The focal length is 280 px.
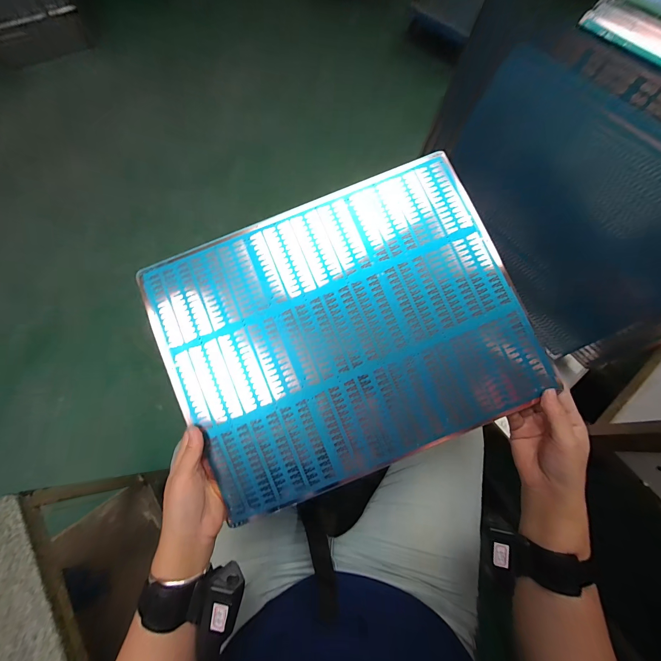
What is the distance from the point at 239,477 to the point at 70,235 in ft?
5.502

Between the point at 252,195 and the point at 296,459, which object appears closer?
the point at 296,459

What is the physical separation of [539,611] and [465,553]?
0.133 m

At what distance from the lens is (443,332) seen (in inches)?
13.37

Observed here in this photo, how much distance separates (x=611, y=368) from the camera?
61.2cm

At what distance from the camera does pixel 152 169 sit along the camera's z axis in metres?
1.615

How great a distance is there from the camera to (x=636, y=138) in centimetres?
35.4

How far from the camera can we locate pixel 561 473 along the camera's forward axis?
0.301 m

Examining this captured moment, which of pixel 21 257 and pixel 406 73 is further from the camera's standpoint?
pixel 406 73

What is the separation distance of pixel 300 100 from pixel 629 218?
2052 mm

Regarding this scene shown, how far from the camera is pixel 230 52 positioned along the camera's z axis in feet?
5.912

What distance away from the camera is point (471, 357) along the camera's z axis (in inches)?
13.22

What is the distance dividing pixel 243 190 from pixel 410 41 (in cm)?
174.3

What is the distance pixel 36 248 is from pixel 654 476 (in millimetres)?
2156

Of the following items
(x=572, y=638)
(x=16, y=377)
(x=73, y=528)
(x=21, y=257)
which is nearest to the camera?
(x=572, y=638)

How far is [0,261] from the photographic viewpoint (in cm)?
132.5

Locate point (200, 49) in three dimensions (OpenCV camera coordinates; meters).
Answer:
(-0.826, -1.795, 1.780)

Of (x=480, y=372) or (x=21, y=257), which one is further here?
(x=21, y=257)

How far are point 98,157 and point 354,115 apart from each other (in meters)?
1.518

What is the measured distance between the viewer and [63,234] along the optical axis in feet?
4.456

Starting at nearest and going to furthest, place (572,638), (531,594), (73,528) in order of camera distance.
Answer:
(572,638), (531,594), (73,528)

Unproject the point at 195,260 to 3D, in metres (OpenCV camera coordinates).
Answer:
(-0.172, -0.090, 0.357)

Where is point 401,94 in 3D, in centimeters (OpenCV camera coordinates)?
(45.0, -150.2, 177.4)
